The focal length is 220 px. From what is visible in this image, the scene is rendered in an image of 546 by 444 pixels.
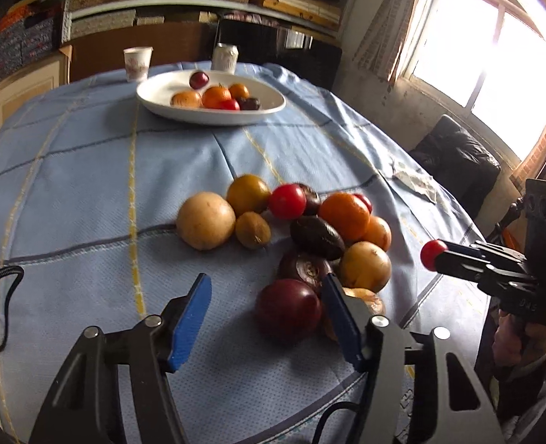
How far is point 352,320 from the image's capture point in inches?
2.99

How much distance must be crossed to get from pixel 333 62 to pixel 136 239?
1.80 m

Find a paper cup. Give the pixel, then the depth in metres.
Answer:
[138, 63], 0.344 metres

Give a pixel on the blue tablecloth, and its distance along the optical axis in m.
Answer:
(88,200), 0.157 m

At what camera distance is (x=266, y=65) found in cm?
67.0

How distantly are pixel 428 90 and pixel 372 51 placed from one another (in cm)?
47.4

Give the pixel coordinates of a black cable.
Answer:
(1, 272)

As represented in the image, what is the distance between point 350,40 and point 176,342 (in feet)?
6.52

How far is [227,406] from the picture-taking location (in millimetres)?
89

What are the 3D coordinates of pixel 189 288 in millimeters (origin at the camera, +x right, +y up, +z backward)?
(-57, -45, -140)

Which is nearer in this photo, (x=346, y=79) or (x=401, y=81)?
(x=401, y=81)

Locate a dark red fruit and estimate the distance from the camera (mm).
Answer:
(288, 310), 115 mm

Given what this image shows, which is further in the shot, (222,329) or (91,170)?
(91,170)

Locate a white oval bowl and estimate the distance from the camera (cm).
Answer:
[153, 104], 23.3 cm

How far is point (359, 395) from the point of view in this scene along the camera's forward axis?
0.324ft

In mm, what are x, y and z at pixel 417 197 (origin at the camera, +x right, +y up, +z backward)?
(248, 42, -326)

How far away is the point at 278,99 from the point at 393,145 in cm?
27.3

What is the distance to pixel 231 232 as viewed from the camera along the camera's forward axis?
165 mm

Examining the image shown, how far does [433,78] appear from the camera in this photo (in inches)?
39.86

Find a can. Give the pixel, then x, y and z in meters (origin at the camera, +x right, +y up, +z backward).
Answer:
[226,57], at (-0.114, 0.417, -0.445)

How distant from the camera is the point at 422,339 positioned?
6.5 cm

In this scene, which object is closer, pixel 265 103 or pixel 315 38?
pixel 265 103

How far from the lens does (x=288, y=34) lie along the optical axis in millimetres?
2100
